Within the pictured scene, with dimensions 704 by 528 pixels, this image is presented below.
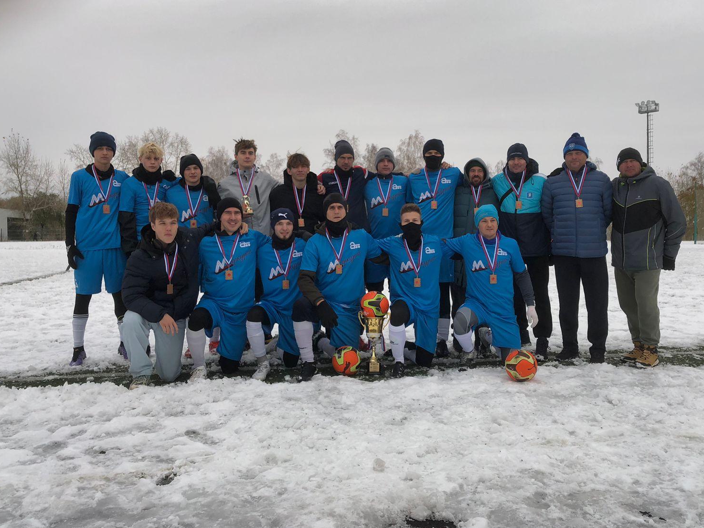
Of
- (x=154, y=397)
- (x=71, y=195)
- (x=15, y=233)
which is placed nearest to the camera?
(x=154, y=397)

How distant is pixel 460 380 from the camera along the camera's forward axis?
423 cm

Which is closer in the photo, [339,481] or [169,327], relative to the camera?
[339,481]

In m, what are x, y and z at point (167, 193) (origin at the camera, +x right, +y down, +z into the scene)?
(-1.99, -0.76, 5.29)

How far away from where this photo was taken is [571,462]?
9.19 feet

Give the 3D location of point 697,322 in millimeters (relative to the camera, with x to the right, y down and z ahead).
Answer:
(4737, 795, 6592)

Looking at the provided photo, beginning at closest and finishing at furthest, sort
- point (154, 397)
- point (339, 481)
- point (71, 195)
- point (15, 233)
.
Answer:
point (339, 481) < point (154, 397) < point (71, 195) < point (15, 233)

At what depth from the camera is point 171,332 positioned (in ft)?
13.9

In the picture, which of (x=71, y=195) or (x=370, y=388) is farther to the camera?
(x=71, y=195)

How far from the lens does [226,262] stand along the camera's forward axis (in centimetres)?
487

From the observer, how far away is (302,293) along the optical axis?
15.7ft

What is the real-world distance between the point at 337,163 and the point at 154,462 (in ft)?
12.1

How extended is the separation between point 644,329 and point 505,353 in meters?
1.40

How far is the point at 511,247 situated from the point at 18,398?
4524 mm

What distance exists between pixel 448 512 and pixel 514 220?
3608 mm

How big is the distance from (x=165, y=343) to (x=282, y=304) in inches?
45.8

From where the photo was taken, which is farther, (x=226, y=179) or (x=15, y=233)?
(x=15, y=233)

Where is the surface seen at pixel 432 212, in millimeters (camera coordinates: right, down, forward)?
(909, -582, 5422)

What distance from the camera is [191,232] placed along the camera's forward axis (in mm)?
4775

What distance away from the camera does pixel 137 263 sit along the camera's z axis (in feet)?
14.4

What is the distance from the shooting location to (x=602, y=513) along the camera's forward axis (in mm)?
2330

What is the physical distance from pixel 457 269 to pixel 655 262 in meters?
1.96

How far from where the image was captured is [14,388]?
162 inches
